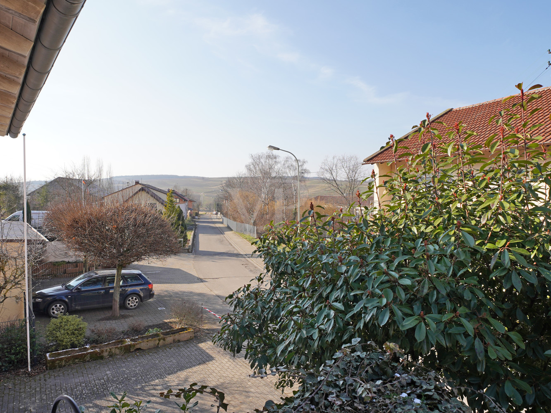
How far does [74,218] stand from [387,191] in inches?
470

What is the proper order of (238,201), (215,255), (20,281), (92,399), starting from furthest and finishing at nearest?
(238,201)
(215,255)
(20,281)
(92,399)

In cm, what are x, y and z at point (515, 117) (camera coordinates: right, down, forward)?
(182, -68, 271)

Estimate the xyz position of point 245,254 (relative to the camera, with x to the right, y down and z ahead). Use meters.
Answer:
(-2.53, 4.01, 29.24)

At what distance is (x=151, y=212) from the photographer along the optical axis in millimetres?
13704

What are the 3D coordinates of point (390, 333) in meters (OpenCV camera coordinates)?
(0.76, 0.85, 2.36)

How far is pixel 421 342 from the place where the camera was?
2.33 metres

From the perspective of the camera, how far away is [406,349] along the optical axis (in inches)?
94.2

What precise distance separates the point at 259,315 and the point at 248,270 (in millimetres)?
18729

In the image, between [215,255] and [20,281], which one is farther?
[215,255]

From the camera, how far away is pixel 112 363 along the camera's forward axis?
866cm

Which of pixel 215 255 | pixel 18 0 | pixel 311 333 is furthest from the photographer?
pixel 215 255

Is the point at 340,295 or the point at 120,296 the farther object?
the point at 120,296

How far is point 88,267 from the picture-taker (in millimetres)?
18942

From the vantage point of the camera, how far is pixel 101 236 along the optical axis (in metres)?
11.5

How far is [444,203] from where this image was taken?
2.78 metres

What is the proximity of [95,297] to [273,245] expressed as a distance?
1104 cm

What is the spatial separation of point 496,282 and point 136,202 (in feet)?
46.6

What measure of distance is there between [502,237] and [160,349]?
947 centimetres

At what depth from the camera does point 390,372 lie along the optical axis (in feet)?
6.70

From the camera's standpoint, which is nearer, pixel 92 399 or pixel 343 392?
pixel 343 392

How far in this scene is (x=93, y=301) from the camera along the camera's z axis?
12530 mm

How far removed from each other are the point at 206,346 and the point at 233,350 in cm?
678
